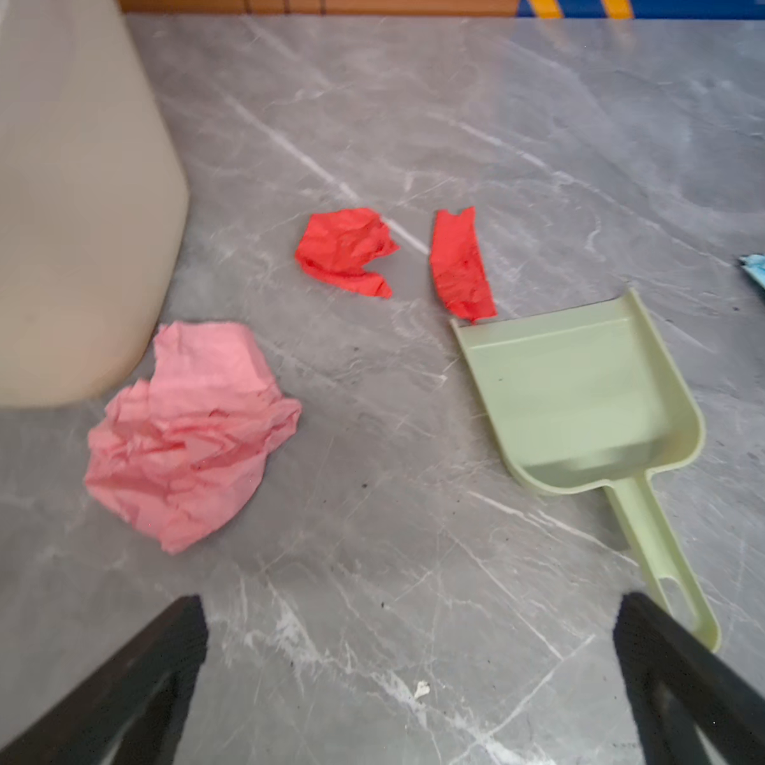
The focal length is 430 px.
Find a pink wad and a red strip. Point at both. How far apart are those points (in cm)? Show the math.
Pink wad: pixel (186, 431), depth ≈ 21.9 cm
Red strip: pixel (461, 265), depth ≈ 29.6 cm
Offset across the image ≈ 17.8 cm
Depth offset = 29.6 − 21.9 = 7.7 cm
Distance = √(offset across the image² + depth offset²) = √(17.8² + 7.7²) = 19.4 cm
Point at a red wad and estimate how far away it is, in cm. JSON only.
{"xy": [342, 252], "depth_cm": 28.6}
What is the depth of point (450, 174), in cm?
33.6
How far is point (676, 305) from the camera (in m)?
0.304
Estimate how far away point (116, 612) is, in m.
0.208
